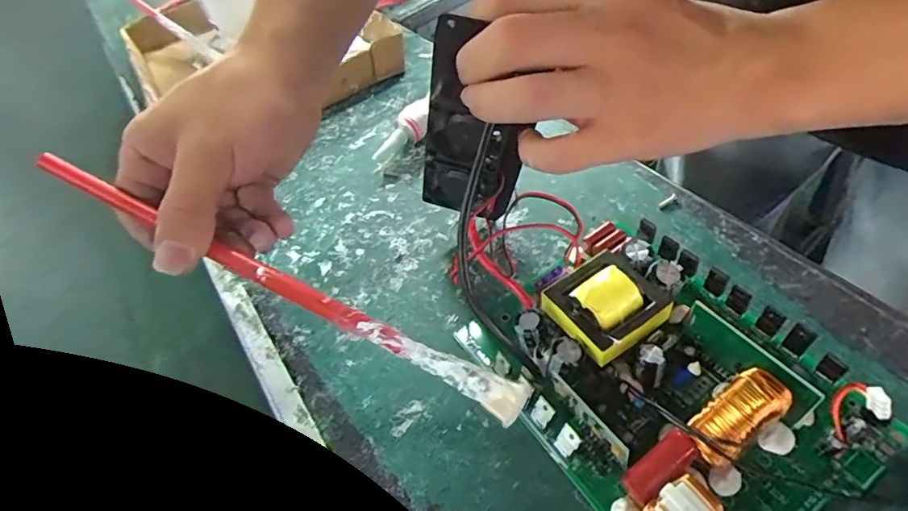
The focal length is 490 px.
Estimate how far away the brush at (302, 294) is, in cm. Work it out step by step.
Opposite edges: (40, 154), (518, 416)
True span across the view ≈ 26.8 cm
Apparent span = √((518 − 40)² + (416 − 154)²) = 545 px
Distance = focal length × true span / apparent span = 490 × 26.8 / 545 = 24.1 cm
